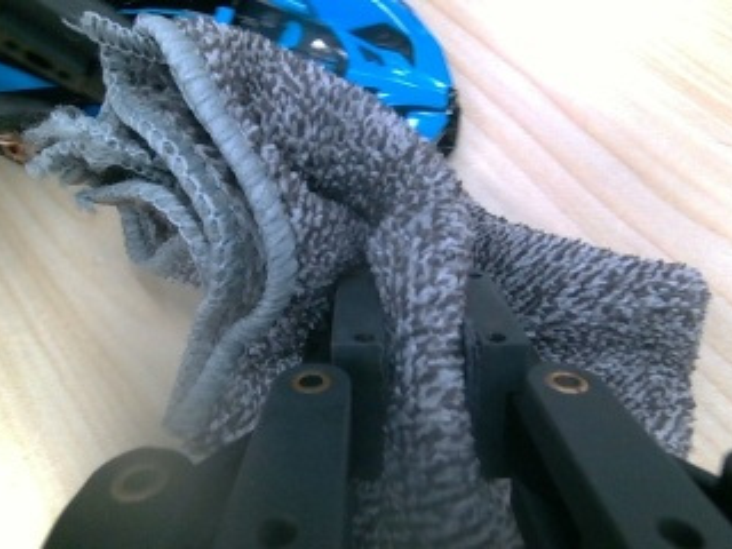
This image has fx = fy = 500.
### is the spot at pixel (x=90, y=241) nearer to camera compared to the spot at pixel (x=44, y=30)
no

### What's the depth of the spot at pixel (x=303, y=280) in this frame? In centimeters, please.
9.1

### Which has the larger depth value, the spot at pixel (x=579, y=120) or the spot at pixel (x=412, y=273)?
spot at pixel (x=579, y=120)

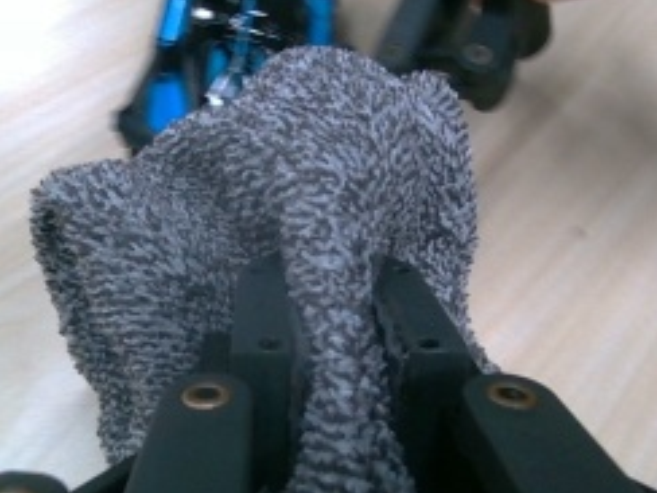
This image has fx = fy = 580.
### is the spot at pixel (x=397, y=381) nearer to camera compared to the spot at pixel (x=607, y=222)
yes

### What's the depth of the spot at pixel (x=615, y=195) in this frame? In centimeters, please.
24.9

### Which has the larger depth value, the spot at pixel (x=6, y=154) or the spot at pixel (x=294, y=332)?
spot at pixel (x=6, y=154)

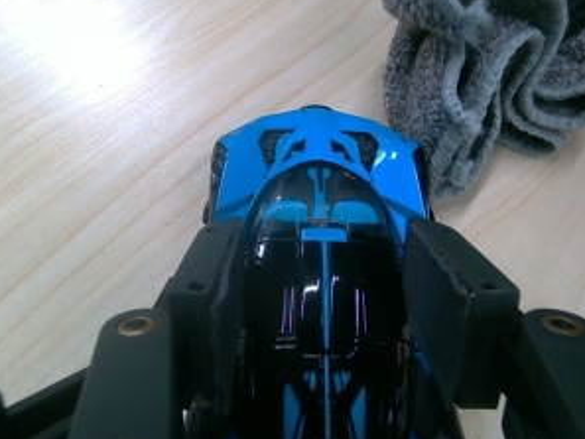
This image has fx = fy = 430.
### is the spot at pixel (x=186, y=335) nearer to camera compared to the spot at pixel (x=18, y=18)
yes

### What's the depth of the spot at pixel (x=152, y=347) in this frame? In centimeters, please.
6.1

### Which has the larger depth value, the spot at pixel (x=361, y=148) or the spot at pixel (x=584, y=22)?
spot at pixel (x=584, y=22)

